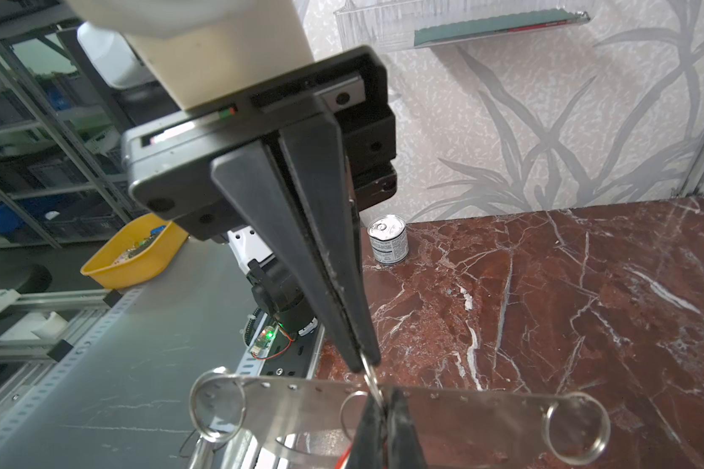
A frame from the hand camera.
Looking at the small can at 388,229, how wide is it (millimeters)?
71 mm
